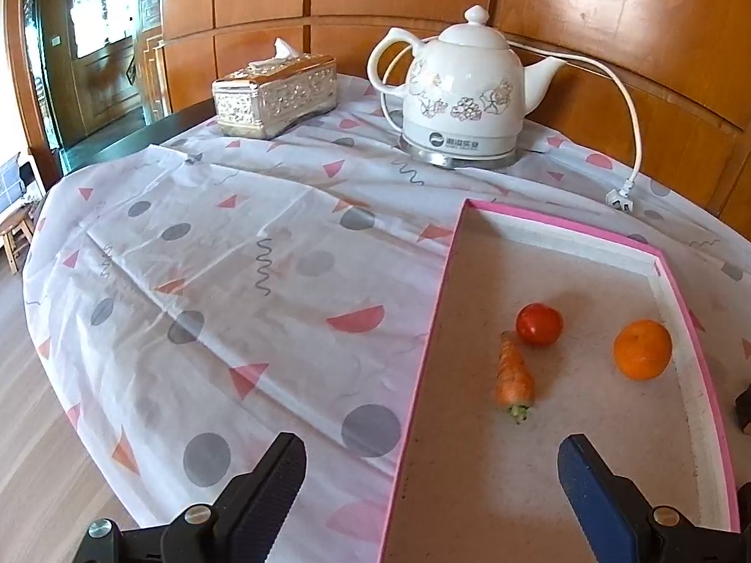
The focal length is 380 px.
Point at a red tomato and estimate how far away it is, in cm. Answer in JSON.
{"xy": [539, 324], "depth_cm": 22.2}
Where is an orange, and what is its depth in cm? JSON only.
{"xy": [642, 350], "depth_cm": 20.6}
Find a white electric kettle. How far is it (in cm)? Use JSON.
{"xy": [465, 97], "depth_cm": 33.9}
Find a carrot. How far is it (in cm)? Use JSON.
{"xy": [515, 377], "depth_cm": 19.7}
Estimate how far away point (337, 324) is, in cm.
23.6
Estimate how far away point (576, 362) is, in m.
0.231
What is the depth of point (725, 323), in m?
0.292
